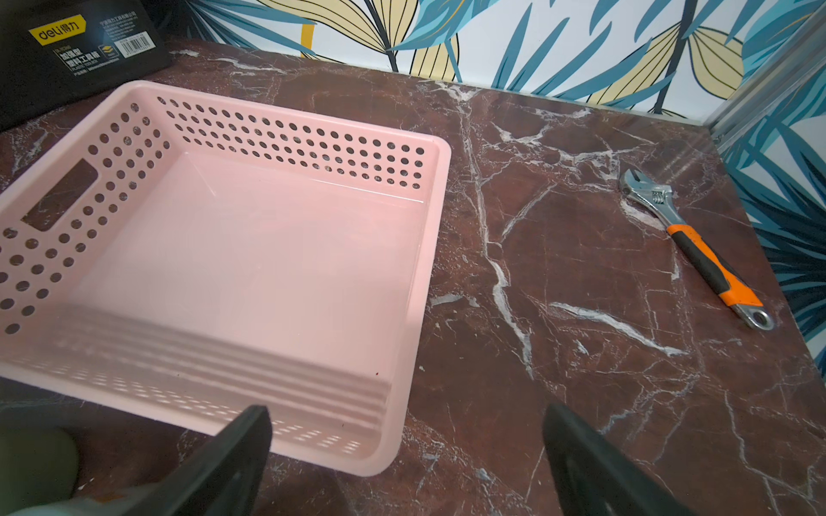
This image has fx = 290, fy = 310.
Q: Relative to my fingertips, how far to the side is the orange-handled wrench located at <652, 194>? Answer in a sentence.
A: It comes to 30.1 cm right.
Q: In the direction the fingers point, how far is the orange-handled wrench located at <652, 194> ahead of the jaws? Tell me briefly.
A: 28.9 cm forward.
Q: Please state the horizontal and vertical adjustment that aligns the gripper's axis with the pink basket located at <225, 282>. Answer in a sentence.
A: Move 18.1 cm left and 6.4 cm down.
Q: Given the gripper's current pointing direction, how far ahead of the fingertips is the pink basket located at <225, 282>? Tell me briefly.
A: Close to 18.2 cm.
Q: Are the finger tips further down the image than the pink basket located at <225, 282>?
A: Yes.
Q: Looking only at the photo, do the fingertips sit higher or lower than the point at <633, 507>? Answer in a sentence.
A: In the photo, the fingertips appear higher than the point at <633, 507>.
